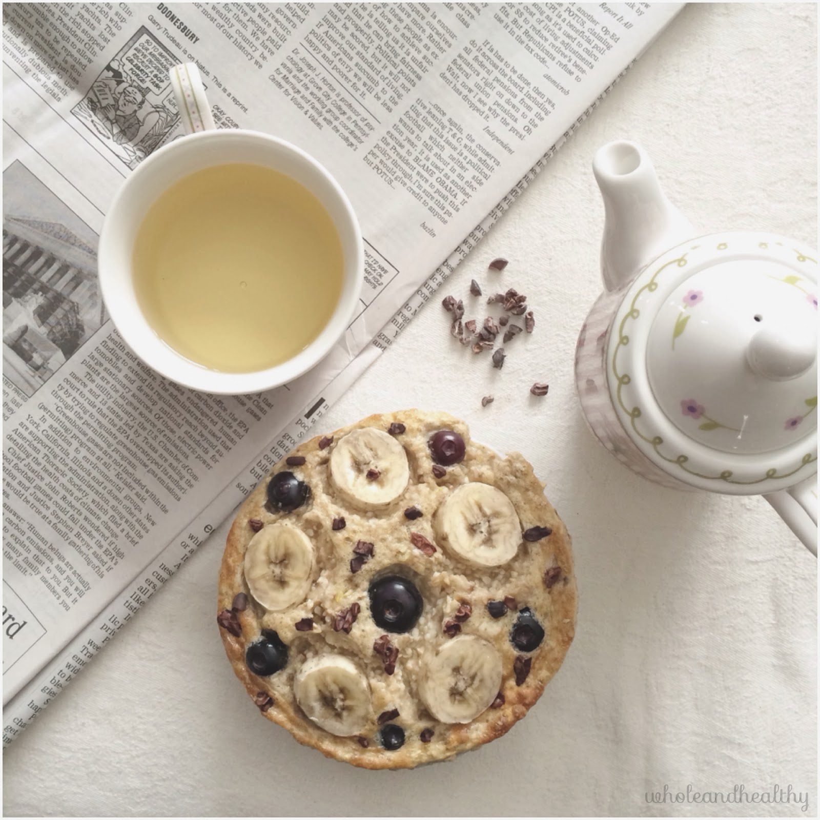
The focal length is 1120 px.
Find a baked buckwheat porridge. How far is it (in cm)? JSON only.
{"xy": [397, 592], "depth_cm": 35.5}
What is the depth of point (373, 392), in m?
0.394
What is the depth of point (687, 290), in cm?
30.3
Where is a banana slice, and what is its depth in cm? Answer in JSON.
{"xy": [461, 679], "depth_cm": 35.5}
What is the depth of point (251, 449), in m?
0.391
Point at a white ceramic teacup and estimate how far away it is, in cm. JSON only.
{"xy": [188, 162], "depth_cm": 35.2}
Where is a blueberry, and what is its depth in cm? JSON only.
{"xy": [394, 603], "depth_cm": 35.4}
